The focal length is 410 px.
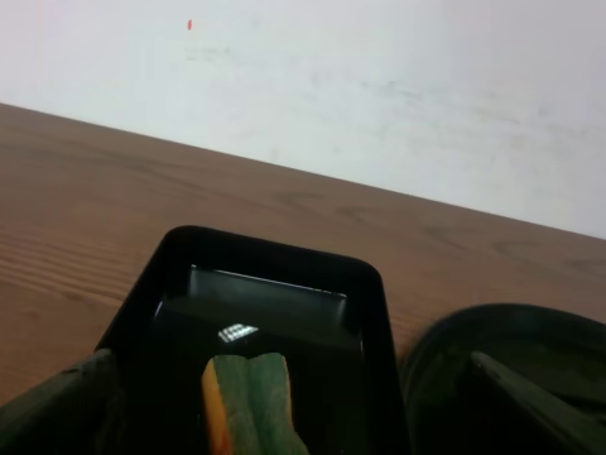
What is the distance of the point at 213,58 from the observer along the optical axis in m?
0.52

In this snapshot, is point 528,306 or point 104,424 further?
point 528,306

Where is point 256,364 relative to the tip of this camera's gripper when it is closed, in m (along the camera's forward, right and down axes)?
(0.172, -0.026, 0.056)

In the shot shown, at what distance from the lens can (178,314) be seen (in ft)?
1.05

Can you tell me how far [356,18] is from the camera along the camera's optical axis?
1.595ft

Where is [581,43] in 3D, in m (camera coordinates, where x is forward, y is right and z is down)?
(0.492, 0.329, -0.218)

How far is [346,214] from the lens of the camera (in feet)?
1.73

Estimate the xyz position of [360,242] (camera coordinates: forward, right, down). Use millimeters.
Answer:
(476, 66, 17)

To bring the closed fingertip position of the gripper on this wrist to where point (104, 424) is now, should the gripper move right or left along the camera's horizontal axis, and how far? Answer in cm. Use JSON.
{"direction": "left", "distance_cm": 3.9}

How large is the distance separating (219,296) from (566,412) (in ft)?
0.99

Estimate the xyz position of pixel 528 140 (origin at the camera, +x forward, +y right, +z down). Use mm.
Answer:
(556, 301, -116)

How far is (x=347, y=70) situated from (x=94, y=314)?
401mm

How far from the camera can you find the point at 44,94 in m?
0.57

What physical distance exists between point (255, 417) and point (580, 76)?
21.52 inches

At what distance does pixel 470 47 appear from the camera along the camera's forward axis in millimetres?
498

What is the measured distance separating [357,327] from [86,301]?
0.720 ft

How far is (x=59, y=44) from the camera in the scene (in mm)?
527

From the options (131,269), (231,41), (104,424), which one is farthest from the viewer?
(231,41)

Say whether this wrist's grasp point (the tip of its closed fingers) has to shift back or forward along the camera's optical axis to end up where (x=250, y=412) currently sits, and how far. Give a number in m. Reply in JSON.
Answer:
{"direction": "forward", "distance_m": 0.140}

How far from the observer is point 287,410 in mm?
246

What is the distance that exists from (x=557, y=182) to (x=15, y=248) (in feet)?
2.16

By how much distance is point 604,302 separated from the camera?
478 mm

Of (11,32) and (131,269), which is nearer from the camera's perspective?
(131,269)

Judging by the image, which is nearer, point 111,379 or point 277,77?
point 111,379

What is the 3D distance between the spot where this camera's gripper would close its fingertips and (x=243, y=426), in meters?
0.16

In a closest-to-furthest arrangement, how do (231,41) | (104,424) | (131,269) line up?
(104,424) < (131,269) < (231,41)

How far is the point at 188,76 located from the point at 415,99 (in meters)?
0.30
